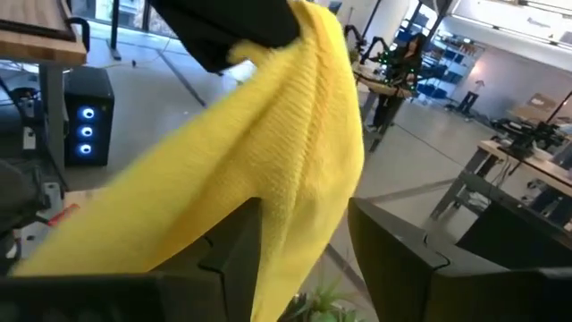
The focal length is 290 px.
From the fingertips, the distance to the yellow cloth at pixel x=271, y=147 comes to three centimetres.
